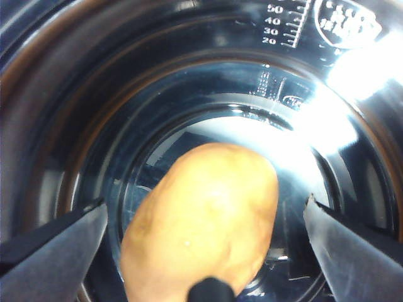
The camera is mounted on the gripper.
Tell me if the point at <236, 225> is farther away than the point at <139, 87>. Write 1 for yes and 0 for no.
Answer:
0
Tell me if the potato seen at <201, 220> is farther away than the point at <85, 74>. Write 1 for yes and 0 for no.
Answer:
0
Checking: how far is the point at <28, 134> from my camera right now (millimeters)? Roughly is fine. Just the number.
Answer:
122
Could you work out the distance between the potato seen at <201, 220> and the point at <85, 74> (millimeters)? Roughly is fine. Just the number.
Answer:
85
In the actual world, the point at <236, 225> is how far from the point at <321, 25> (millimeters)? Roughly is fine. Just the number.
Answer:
82
